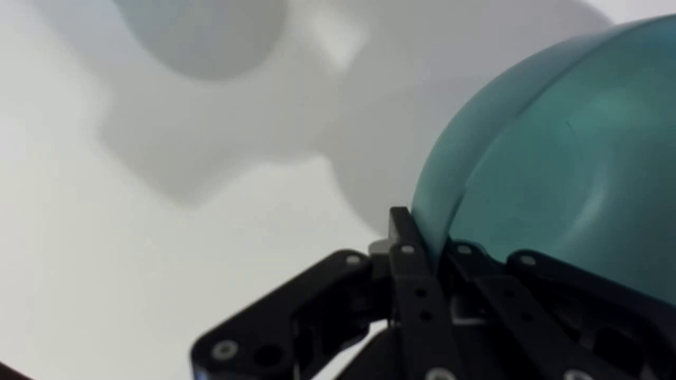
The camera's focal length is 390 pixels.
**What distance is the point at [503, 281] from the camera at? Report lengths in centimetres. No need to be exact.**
Around 10 cm.

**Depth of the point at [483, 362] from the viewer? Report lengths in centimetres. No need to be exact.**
Around 8 cm.

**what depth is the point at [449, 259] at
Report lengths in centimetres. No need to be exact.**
Around 13 cm.

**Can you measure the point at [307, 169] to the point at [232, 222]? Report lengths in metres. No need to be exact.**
Around 0.07 m.

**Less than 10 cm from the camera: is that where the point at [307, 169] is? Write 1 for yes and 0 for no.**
0

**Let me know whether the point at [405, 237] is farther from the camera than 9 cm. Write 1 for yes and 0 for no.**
1

